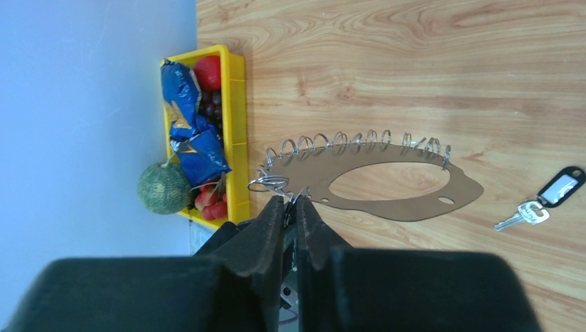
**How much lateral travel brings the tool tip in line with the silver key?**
Something like 26.7 centimeters to the right.

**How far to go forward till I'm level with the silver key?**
8.3 centimeters more.

